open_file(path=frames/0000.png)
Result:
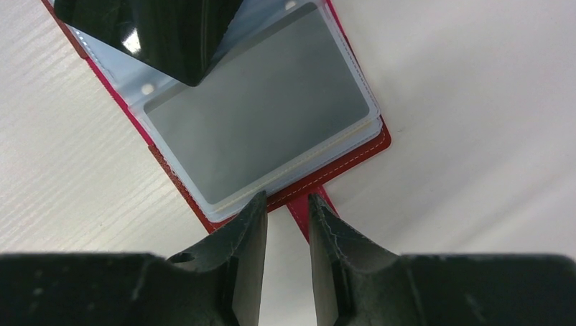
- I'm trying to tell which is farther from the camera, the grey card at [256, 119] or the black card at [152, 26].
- the grey card
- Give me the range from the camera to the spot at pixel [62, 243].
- approx. 155 mm
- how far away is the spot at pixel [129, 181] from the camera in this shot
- approx. 150 mm
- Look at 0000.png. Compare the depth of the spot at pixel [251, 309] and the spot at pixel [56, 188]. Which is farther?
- the spot at pixel [56, 188]
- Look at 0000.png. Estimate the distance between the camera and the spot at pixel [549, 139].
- approx. 165 mm
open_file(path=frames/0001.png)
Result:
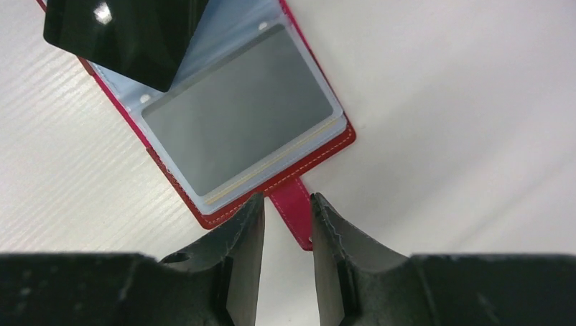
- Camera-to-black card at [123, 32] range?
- approx. 135 mm
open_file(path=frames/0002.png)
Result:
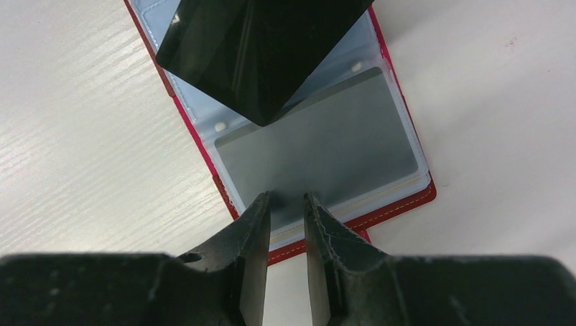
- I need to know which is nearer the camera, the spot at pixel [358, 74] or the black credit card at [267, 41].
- the black credit card at [267, 41]
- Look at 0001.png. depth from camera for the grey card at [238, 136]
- approx. 161 mm
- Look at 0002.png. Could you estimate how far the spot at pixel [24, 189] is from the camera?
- approx. 163 mm
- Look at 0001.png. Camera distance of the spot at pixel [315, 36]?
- approx. 168 mm
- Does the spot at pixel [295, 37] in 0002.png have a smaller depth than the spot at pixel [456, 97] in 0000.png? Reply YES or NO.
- YES
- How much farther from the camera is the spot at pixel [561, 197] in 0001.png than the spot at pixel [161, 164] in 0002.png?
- 49 mm
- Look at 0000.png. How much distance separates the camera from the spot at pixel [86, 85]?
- approx. 136 mm
